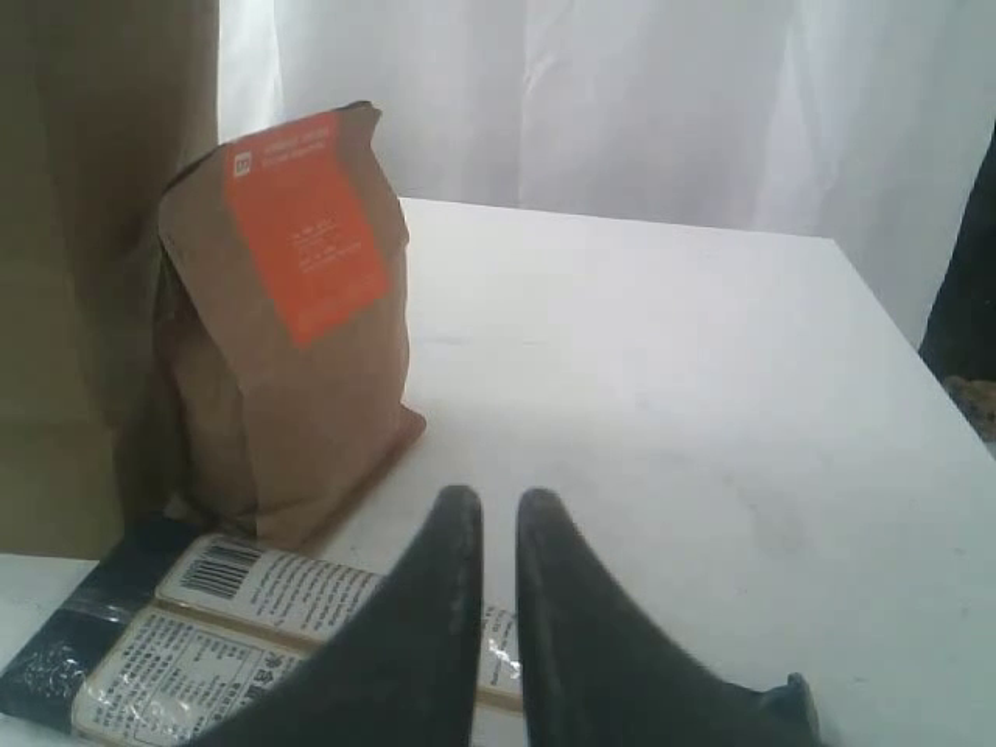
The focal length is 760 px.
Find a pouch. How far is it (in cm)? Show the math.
Position in the image: (288, 312)
Edges: (267, 131), (304, 542)
Size in the image = √((304 - 267)² + (542 - 131)²) = 413 px
True size ≈ 18.2 cm
Depth = focal length · true size / size in the image = 760 · 18.2 / 413 = 33.5 cm
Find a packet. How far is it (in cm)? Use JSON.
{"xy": [220, 624], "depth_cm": 29.2}
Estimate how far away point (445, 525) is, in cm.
10.1
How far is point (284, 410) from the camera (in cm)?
31.6
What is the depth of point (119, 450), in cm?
32.2
